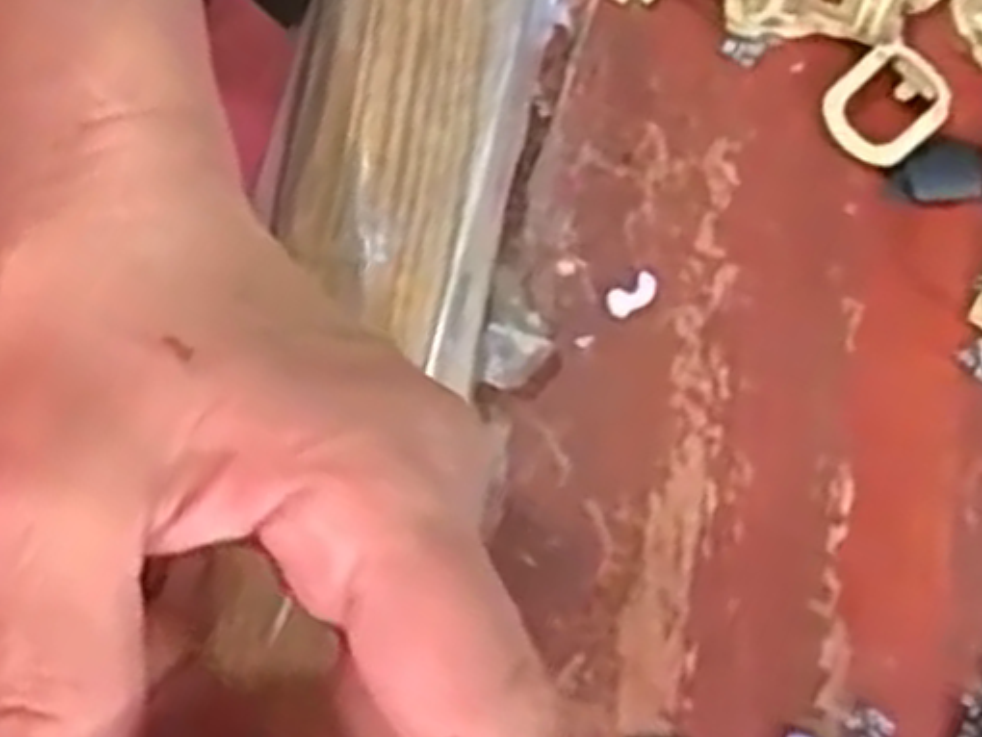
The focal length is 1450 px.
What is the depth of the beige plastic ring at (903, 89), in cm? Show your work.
Opposite edges: (841, 151), (931, 62)
Real span ≈ 2.7 cm
Span in the image = √((931 - 841)² + (151 - 62)²) = 127 px
Depth = focal length · real span / span in the image = 1450 · 2.7 / 127 = 30.8 cm
